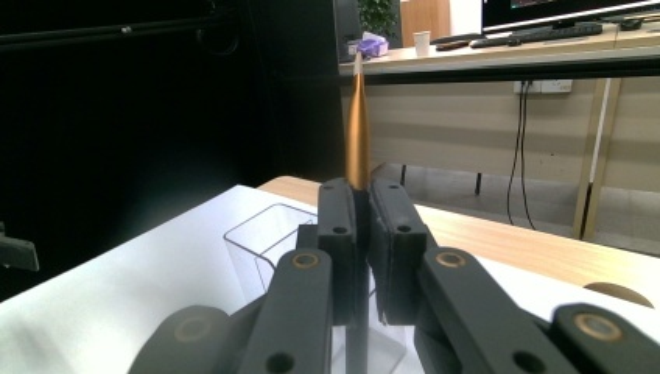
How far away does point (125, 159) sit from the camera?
1.195 m

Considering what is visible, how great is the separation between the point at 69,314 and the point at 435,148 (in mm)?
1424

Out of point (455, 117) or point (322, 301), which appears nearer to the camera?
point (322, 301)

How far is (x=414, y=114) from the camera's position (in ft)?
5.001

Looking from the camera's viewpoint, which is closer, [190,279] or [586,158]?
[190,279]

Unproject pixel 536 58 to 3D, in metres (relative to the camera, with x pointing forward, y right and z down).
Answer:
(0.931, 0.573, -0.354)

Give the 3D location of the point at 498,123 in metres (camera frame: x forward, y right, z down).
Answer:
(1.309, 0.658, -0.242)

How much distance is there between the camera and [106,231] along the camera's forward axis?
3.856ft

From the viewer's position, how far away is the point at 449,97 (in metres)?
1.393

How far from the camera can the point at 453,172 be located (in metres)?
2.040

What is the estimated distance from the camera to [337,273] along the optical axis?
0.255 ft

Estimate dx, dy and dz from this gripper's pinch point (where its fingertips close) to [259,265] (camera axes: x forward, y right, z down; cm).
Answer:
(12.8, -5.9, 5.0)

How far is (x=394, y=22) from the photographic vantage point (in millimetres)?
3851

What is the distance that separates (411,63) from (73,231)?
53.54 inches

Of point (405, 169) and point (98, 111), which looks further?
point (405, 169)

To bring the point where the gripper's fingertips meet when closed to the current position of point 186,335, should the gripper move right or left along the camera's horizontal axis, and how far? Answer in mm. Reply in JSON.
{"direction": "left", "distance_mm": 32}

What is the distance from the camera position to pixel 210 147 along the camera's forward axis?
1.451m

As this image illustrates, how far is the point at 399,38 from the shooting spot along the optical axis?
3714 millimetres

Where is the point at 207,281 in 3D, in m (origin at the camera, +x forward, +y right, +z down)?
(0.380, -0.137, 0.107)

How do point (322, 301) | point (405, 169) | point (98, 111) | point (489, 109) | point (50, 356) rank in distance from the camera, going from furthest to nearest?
point (405, 169) → point (489, 109) → point (98, 111) → point (50, 356) → point (322, 301)

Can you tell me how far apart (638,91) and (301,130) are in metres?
1.165

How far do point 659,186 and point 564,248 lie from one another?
43.71 inches

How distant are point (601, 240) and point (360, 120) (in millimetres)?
1564

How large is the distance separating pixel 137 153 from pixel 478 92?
1.304 meters

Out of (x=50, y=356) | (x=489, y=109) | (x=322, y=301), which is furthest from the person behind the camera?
(x=489, y=109)

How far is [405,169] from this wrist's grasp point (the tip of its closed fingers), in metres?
2.160

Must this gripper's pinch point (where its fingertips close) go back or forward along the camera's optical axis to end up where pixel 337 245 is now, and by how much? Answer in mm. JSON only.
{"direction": "back", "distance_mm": 36}
